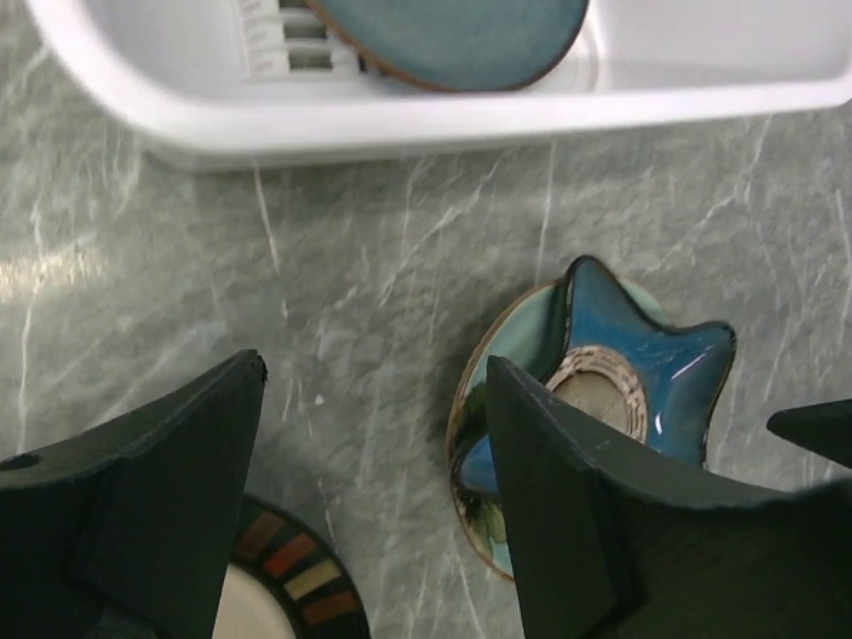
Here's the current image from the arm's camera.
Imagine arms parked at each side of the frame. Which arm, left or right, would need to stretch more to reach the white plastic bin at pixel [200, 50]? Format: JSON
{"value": "right"}

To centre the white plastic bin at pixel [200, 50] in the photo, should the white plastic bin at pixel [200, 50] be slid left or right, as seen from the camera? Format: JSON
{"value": "right"}

